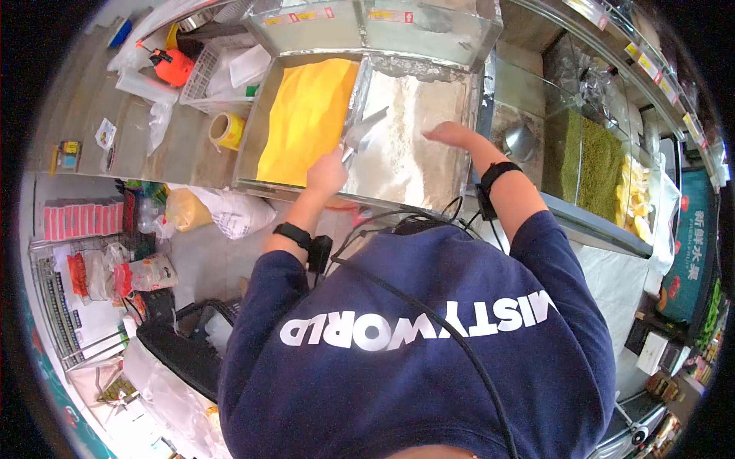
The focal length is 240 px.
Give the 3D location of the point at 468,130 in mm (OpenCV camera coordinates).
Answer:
(175, -210, 392)

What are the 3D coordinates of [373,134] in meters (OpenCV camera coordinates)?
(-0.013, -0.317, 0.654)

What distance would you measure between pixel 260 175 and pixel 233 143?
0.459 ft

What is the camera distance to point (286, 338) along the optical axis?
19.2 centimetres

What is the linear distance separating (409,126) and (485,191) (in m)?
0.372

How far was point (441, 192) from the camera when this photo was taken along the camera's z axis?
0.580 meters

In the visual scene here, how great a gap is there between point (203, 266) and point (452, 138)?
1.932 meters

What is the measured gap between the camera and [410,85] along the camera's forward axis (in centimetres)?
57.9

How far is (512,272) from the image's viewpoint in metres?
0.208

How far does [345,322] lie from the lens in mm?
186

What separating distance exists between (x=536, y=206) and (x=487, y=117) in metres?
0.297

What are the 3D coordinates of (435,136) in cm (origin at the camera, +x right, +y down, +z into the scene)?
(11.9, -21.3, 44.1)

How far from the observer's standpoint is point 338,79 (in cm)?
55.0

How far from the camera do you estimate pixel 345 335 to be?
0.590ft

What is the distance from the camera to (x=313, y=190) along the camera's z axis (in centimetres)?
38.7

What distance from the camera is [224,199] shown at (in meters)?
1.112

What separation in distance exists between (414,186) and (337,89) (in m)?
0.359
